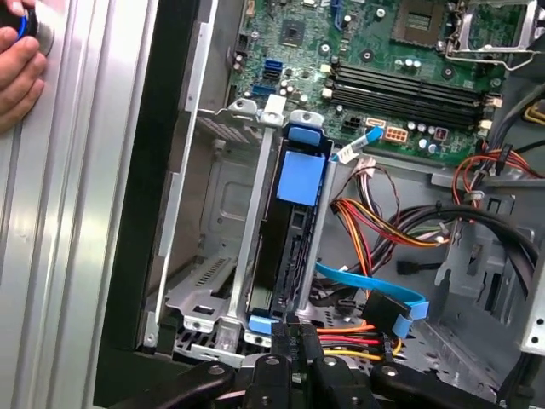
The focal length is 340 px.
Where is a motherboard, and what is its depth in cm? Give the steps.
Position in the image: (362, 63)
Opposite edges: (237, 43), (500, 92)
Span in the image = sqrt((500 - 237)**2 + (92 - 43)**2) = 268 px
True span ~ 24.2 cm
Depth = focal length * true span / span in the image = 340 * 24.2 / 268 = 30.7 cm
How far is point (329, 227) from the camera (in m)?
0.333
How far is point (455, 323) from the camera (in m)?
0.299
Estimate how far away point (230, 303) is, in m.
0.192
